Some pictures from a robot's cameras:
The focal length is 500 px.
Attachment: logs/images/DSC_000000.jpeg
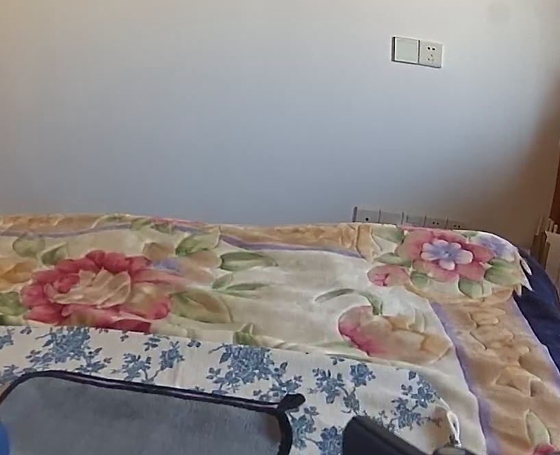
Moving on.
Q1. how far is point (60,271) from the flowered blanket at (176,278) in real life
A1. ~210 mm.

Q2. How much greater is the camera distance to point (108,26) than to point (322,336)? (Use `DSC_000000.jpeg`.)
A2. ~932 mm.

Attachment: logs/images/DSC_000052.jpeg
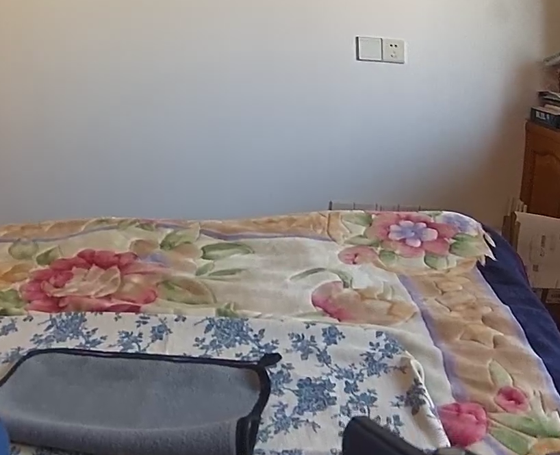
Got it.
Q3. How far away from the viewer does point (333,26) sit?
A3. ~1702 mm.

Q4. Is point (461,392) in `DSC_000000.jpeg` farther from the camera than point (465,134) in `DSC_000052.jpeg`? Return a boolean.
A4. False

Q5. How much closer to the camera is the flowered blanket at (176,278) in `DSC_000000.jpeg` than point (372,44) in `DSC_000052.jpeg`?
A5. 877 mm.

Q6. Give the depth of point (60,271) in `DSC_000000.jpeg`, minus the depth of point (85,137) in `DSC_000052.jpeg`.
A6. -965 mm.

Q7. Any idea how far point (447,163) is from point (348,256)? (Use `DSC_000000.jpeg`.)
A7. ~969 mm.

